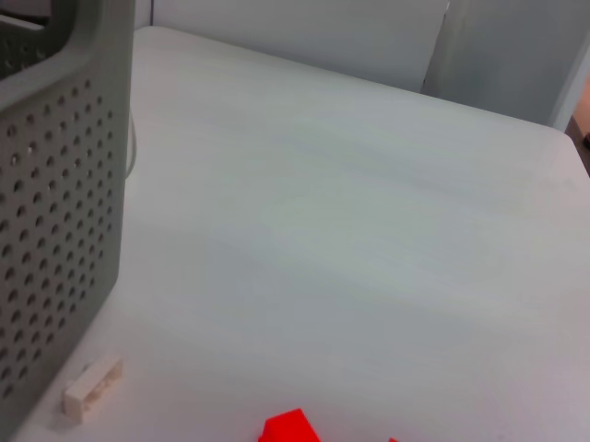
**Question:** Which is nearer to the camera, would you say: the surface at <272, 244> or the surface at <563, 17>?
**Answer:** The surface at <272, 244>.

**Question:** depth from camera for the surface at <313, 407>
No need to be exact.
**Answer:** About 29 cm.

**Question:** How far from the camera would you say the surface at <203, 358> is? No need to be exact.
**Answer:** About 31 cm.

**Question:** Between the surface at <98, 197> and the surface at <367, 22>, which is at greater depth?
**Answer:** The surface at <367, 22>.

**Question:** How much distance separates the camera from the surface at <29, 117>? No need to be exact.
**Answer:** About 19 cm.

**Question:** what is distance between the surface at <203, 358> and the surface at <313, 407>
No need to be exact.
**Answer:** About 6 cm.

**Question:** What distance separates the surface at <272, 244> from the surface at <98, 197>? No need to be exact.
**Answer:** About 16 cm.

